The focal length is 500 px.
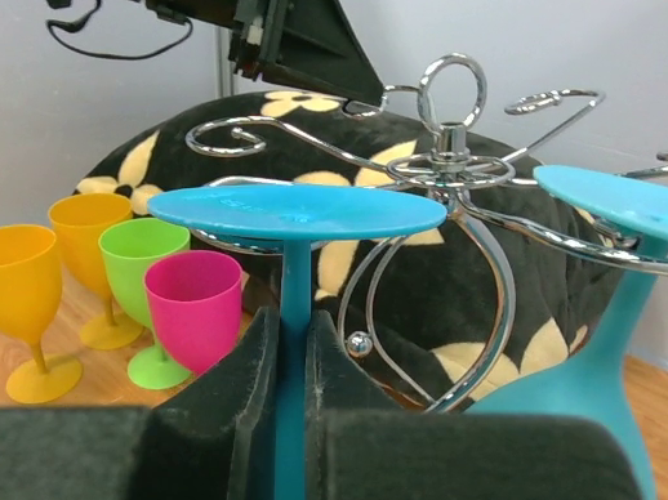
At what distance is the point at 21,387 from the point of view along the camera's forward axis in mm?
513

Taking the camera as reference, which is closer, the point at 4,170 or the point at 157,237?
the point at 157,237

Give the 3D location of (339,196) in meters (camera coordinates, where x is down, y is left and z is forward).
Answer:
(-0.015, -0.002, 0.143)

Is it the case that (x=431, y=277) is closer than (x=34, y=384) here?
Yes

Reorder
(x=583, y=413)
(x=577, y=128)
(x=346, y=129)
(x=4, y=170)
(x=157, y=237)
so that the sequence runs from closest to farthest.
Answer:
(x=583, y=413) → (x=157, y=237) → (x=346, y=129) → (x=577, y=128) → (x=4, y=170)

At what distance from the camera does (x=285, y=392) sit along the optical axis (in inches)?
4.76

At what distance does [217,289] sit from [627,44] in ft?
1.663

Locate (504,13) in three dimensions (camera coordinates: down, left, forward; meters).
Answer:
(-0.291, -0.210, 0.623)

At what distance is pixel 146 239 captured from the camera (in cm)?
50.9

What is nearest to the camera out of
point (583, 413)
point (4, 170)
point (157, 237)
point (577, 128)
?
point (583, 413)

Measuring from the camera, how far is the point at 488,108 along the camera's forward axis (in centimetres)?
67.6

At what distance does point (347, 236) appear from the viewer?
98 millimetres

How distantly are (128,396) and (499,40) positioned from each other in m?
0.608

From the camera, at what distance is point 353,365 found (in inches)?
3.98

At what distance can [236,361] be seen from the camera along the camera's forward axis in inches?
4.03

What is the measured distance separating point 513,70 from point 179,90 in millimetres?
597

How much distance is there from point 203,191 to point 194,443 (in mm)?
109

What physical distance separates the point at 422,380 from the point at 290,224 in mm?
306

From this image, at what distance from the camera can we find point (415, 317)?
40.4cm

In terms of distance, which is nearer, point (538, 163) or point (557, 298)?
point (557, 298)

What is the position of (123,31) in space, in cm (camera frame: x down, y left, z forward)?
(-36.0, 34.8, 81.5)

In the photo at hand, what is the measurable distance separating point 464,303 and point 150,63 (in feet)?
2.413

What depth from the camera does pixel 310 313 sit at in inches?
4.99
